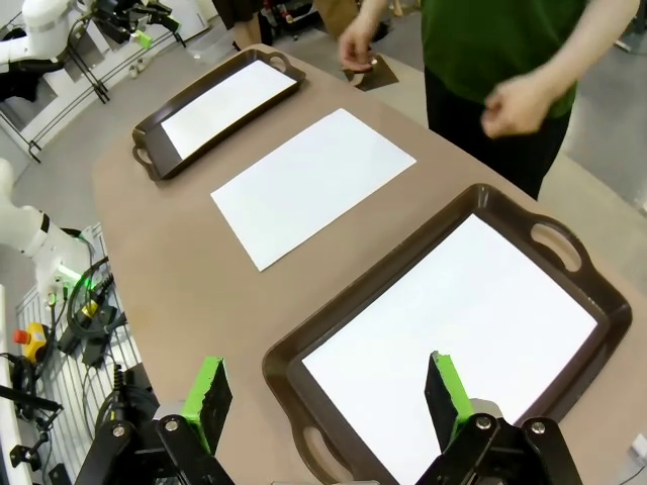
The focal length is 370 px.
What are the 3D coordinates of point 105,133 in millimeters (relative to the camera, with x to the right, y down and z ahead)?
(-2122, -1158, 2969)

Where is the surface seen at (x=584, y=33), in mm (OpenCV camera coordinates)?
(374, -315, 357)

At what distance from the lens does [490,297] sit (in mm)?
406

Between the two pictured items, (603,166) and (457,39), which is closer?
(457,39)

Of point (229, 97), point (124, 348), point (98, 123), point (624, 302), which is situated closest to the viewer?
point (624, 302)

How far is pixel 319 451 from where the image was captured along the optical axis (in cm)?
36.5

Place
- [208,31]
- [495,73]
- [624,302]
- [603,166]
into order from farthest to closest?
1. [208,31]
2. [603,166]
3. [495,73]
4. [624,302]

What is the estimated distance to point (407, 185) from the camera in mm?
529

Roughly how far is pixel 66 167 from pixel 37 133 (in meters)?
1.264

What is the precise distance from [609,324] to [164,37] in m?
4.759

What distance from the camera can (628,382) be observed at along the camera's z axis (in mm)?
303

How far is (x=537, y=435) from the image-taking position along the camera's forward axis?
79 millimetres

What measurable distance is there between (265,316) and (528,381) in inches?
13.40

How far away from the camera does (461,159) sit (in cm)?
53.0

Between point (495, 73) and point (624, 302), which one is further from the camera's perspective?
point (495, 73)

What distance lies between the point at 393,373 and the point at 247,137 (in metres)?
0.527

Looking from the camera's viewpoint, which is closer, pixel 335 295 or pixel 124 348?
pixel 335 295

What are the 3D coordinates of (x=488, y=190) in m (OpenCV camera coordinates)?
(0.223, -0.085, 0.458)

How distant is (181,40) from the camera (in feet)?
11.589

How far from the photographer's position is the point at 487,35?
0.514 metres

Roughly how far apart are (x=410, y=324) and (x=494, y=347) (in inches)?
4.07

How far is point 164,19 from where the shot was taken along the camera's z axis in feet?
1.850

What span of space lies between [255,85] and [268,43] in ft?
7.705
